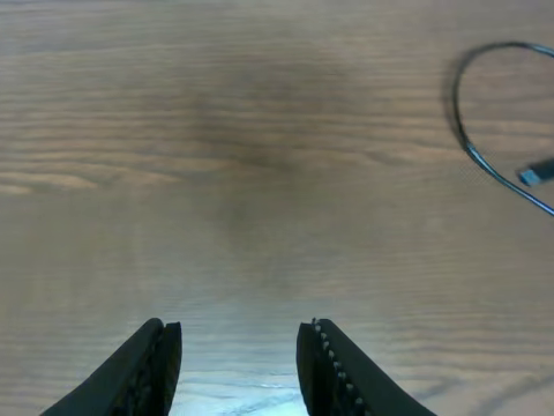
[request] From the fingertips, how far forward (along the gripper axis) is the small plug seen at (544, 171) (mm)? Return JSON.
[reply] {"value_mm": 235}
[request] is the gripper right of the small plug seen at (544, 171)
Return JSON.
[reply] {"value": false}
